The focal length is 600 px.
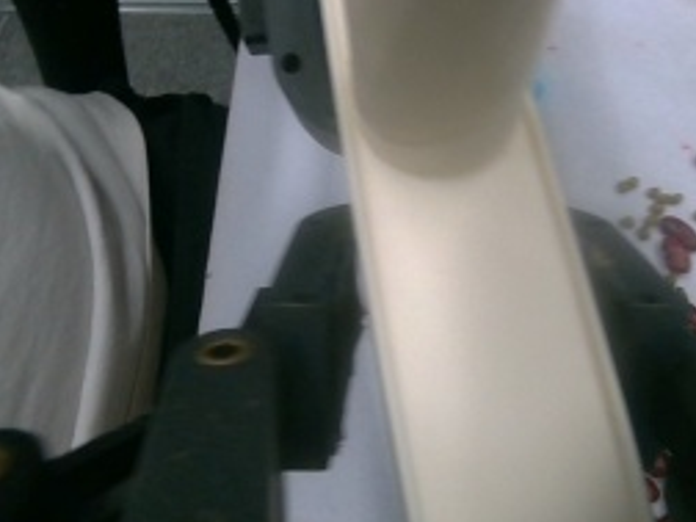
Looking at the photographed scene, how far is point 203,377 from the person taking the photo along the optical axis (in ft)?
0.219

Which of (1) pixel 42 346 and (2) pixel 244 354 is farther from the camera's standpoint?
(1) pixel 42 346

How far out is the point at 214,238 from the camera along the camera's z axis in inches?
8.45

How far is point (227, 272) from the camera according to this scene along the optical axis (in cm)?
20.7

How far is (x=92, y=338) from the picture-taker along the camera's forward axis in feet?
0.698

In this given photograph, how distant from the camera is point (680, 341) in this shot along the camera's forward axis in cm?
7.0

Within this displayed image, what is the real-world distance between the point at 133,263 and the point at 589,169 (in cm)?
17.9

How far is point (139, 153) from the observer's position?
0.284 m

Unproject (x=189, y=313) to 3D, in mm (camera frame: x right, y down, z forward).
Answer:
(-63, 21, 248)

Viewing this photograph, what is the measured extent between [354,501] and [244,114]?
152 mm

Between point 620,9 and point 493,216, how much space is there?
24.3cm

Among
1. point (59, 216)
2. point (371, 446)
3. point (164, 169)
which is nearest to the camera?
point (371, 446)

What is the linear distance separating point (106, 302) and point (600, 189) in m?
0.184

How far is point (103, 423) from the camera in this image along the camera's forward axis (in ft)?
0.681

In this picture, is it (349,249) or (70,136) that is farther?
(70,136)

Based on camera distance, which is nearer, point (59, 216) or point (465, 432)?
point (465, 432)

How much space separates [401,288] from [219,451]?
0.033m

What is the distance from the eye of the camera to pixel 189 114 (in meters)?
0.314

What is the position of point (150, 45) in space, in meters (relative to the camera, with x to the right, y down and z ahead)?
(-0.383, -0.422, 1.193)

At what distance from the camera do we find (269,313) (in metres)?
0.079

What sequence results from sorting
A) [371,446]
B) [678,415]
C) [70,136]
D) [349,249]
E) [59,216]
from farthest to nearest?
1. [70,136]
2. [59,216]
3. [371,446]
4. [349,249]
5. [678,415]

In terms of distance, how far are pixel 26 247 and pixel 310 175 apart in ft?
0.321

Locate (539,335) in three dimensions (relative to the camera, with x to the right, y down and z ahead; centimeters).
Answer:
(2.4, 0.9, 7.5)
